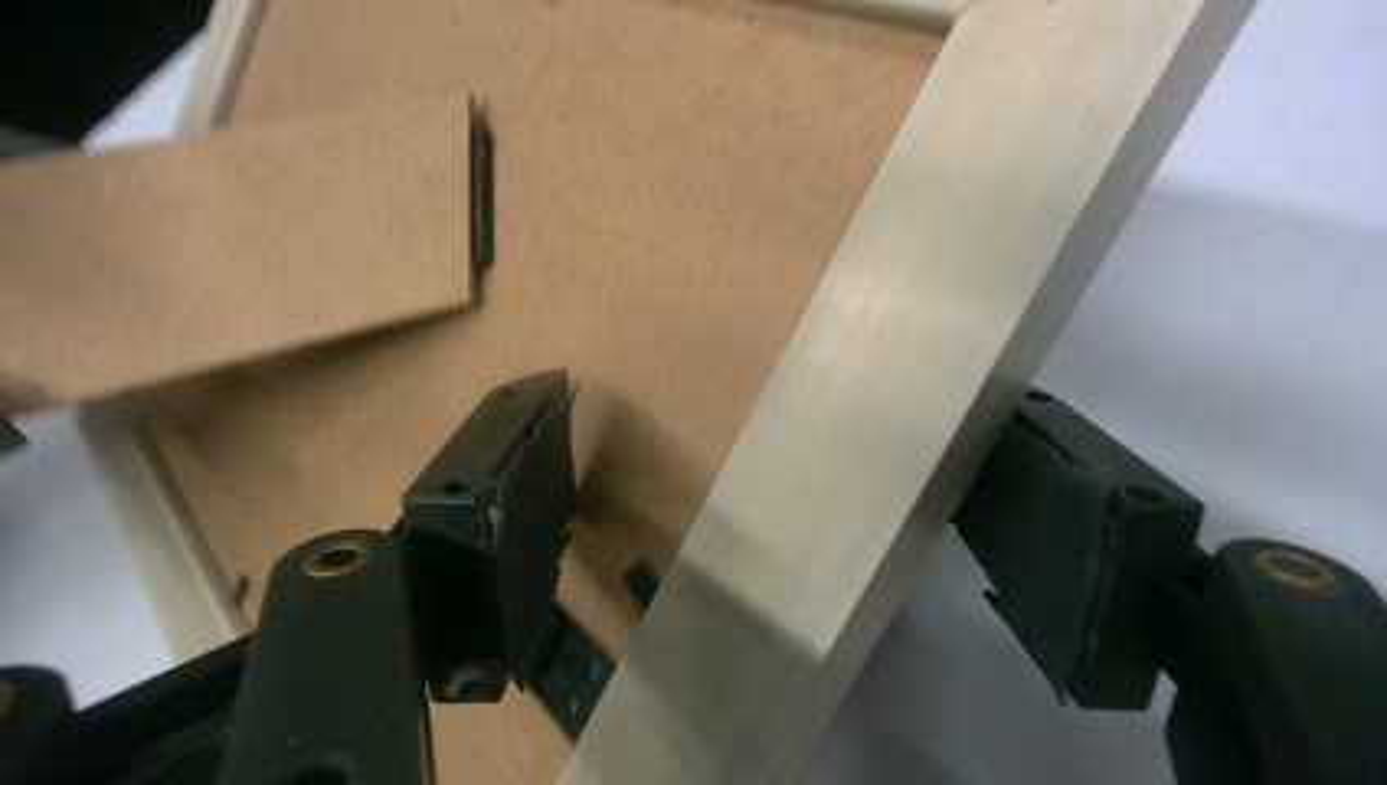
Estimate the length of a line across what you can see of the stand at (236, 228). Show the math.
Real size ≈ 5.2 cm
Edges: (221, 131), (257, 357)
Apparent size = √((257 - 221)² + (357 - 131)²) = 229 px
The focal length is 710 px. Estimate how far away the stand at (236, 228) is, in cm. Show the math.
Depth = focal length × real size / apparent size = 710 × 5.2 / 229 = 16.1 cm
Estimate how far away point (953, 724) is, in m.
0.122
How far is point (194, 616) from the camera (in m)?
0.195
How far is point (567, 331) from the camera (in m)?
0.128
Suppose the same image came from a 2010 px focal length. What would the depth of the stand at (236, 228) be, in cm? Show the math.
Depth = focal length × real size / apparent size = 2010 × 5.2 / 229 = 45.6 cm
